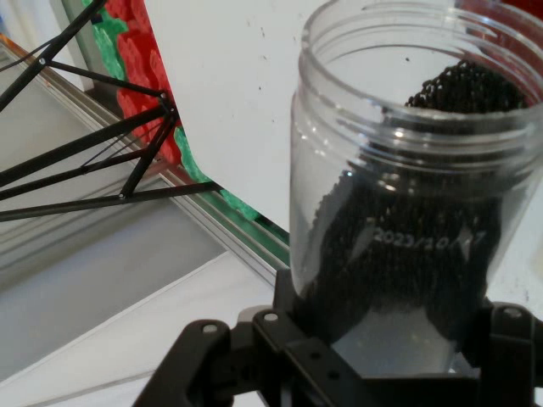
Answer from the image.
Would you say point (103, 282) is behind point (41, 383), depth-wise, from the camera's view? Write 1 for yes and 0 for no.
1

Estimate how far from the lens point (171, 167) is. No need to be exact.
43 in

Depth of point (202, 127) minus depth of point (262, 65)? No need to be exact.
8 in

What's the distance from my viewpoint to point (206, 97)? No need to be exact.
26 in

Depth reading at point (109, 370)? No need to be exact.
30 in

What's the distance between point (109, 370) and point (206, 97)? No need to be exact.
17 in

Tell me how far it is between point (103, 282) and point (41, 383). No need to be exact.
8 in

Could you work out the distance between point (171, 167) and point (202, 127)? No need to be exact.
16 in

